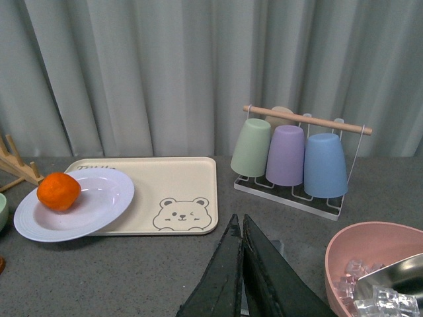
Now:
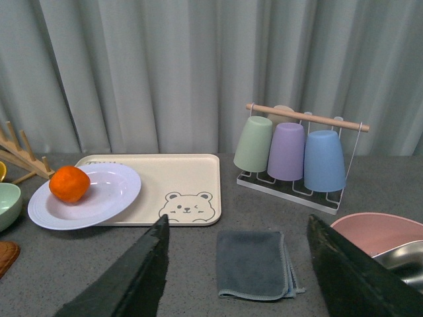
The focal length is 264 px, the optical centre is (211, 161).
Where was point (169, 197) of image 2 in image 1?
[164, 204]
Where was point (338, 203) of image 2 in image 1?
[339, 208]
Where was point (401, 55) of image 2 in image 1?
[403, 54]
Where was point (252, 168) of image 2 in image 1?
[250, 172]
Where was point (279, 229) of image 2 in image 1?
[279, 237]
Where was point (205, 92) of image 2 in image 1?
[201, 93]
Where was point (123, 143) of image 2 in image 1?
[116, 146]
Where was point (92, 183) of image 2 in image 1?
[83, 189]
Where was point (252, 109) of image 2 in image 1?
[249, 111]
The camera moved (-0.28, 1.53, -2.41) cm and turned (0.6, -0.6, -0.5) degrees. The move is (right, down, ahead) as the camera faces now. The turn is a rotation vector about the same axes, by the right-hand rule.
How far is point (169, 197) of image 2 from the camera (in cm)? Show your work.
Match in image 1: (164, 204)
Lens distortion: small
Without the rotation = (164, 204) rotated by (-0.6, 0.6, 0.5) degrees = (166, 206)
Parallax in y = 206 - 197 = 9 px, too small to triangulate
Depth by eye ≈ 60.0 cm
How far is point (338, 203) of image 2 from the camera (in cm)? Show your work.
Match in image 1: (339, 208)
Lens distortion: small
Without the rotation = (339, 208) rotated by (-0.6, 0.6, 0.5) degrees = (342, 212)
Parallax in y = 212 - 203 = 9 px, too small to triangulate
Depth by eye ≈ 56.2 cm
